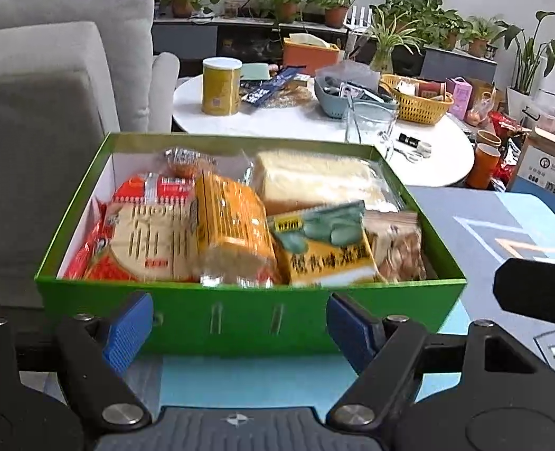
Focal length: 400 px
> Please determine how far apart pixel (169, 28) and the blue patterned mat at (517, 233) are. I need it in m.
Straight line: 2.03m.
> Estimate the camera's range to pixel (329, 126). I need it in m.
About 0.84m.
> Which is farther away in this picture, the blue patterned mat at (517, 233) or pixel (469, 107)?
That's pixel (469, 107).
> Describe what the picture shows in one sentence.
A green-sided box filled with packaged items sits in front of a two-fingered gripper, with a grey chair, a cluttered round white table and potted plants behind it.
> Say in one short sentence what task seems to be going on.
A robot or hand-held gripper seems to be handling a box of packaged food items.
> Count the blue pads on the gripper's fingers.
Two blue pads.
